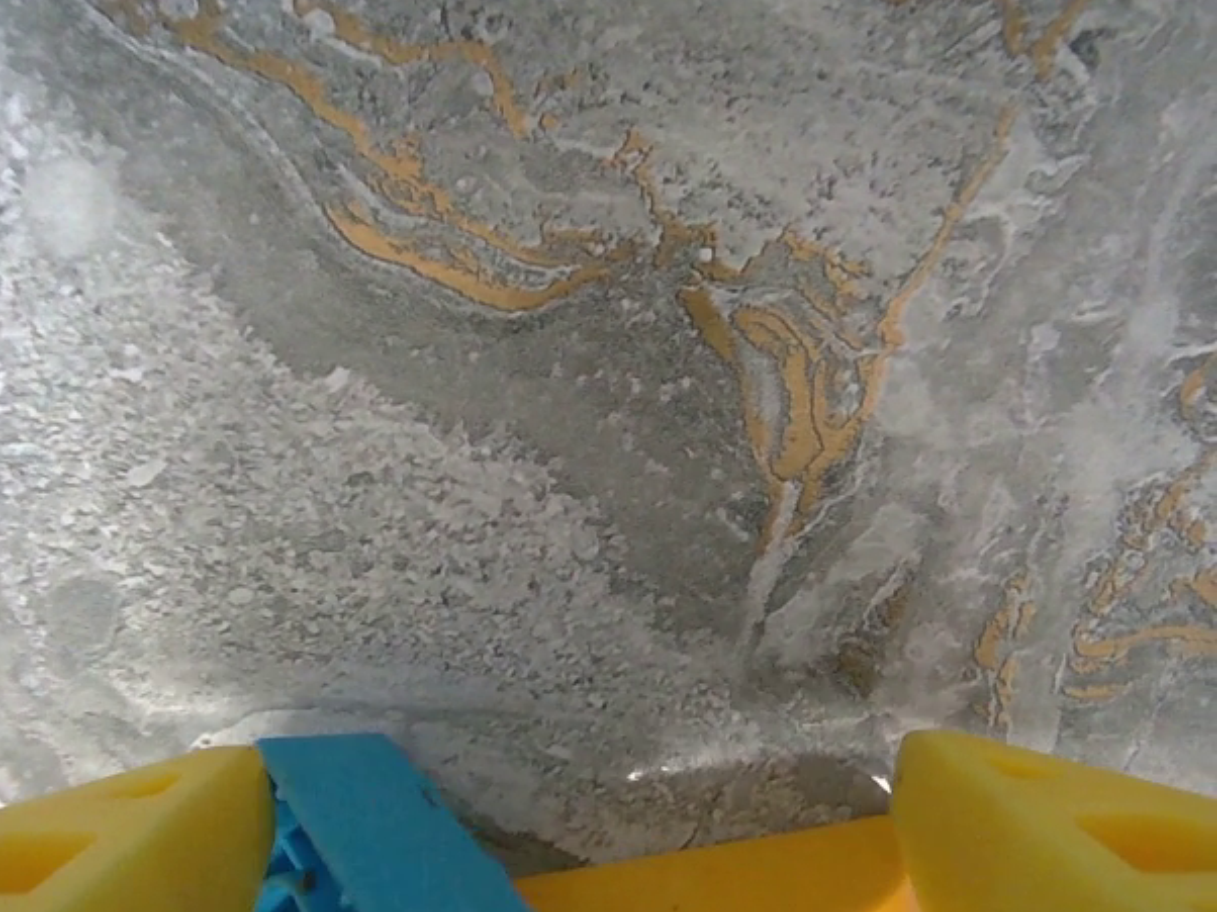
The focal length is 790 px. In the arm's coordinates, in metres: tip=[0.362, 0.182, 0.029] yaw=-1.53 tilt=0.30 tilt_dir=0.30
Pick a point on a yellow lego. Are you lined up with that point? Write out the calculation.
Yellow lego: pixel (732, 904)
Spot straight below the gripper: (589, 720)
Error right in the image ~ 0.017 m
Error up in the image ~ -0.016 m
Image right, in the arm's axes = (cos(yaw), sin(yaw)) = (cos(-1.53), sin(-1.53)) = (0.041, -0.999)
Image up, in the arm's axes = (-sin(yaw), cos(yaw)) = (0.999, 0.041)
Move = error right * image right + error up * image up = 0.017 * (0.041, -0.999) + (-0.016) * (0.999, 0.041) = (-0.015, -0.018) m
Target = tip + move = (0.362, 0.182) + (-0.015, -0.018) = (0.347, 0.164) m
Distance to move = sqrt((-0.015)**2 + (-0.018)**2) = 0.023 m
Lined up (within 0.02 m)? 0.023 >= 0.02, so no
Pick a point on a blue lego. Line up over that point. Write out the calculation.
Blue lego: pixel (358, 860)
Spot straight below the gripper: (589, 720)
Error right in the image ~ -0.023 m
Error up in the image ~ -0.002 m
Image right, in the arm's axes = (cos(yaw), sin(yaw)) = (cos(-1.53), sin(-1.53)) = (0.041, -0.999)
Image up, in the arm's axes = (-sin(yaw), cos(yaw)) = (0.999, 0.041)
Move = error right * image right + error up * image up = -0.023 * (0.041, -0.999) + (-0.002) * (0.999, 0.041) = (-0.003, 0.023) m
Target = tip + move = (0.362, 0.182) + (-0.003, 0.023) = (0.359, 0.205) m
Distance to move = sqrt((-0.003)**2 + 0.023**2) = 0.023 m
Lined up already (within 0.02 m)? 0.023 >= 0.02, so no
